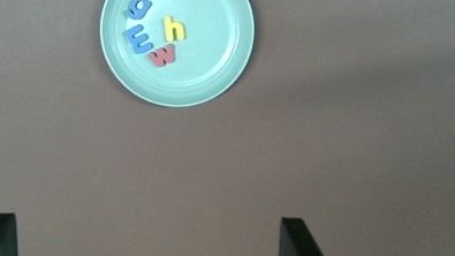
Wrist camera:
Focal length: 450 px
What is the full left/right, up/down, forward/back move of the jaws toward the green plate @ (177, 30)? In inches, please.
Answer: 0.4 inches to the right, 3.0 inches up, 17.2 inches forward
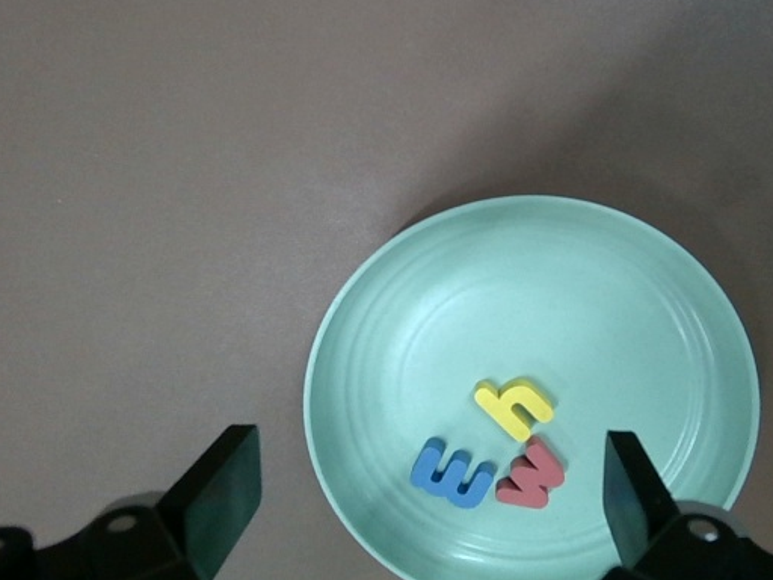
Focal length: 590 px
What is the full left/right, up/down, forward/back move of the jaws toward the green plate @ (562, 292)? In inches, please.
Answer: 2.0 inches to the right, 1.1 inches up, 4.2 inches forward
